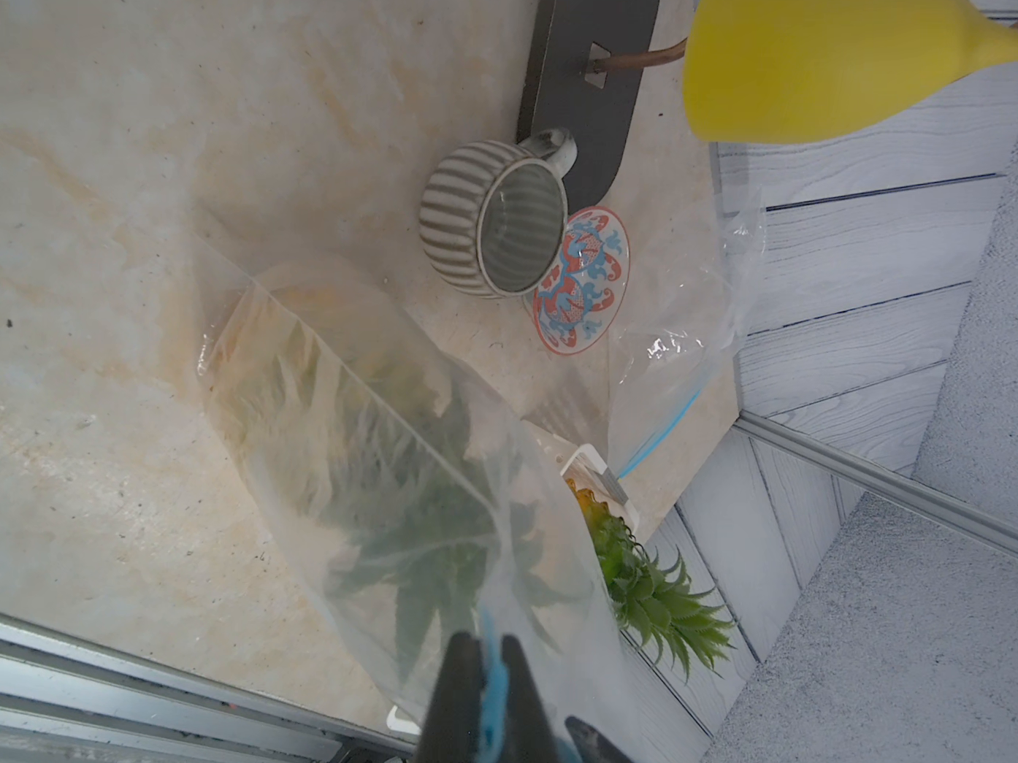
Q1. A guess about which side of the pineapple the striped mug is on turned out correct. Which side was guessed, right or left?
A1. left

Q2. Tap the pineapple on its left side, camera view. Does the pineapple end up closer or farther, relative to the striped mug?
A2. farther

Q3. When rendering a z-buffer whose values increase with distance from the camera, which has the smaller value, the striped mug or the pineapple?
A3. the striped mug

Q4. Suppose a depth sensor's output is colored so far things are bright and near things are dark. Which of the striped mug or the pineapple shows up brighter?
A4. the pineapple

